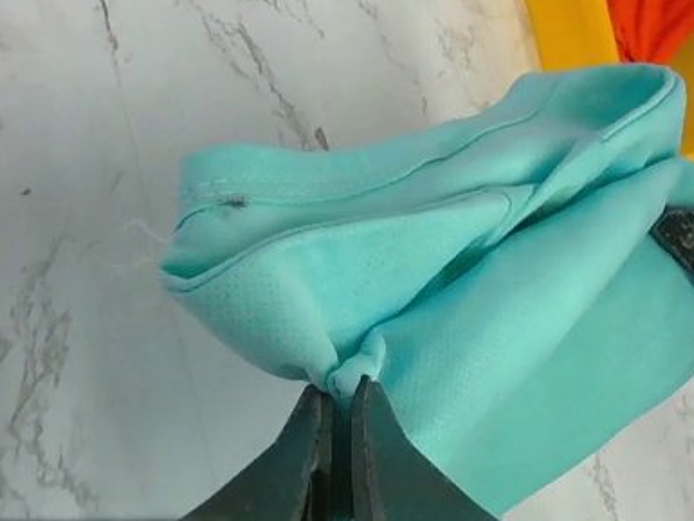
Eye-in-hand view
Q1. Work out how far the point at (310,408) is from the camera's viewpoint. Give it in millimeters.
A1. Estimated at 122 millimeters.

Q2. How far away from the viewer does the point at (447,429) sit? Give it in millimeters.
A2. Roughly 152 millimeters.

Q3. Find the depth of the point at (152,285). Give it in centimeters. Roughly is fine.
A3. Roughly 32 centimeters from the viewpoint.

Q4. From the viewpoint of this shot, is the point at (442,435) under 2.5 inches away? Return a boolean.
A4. False

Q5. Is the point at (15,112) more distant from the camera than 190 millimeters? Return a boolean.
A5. True

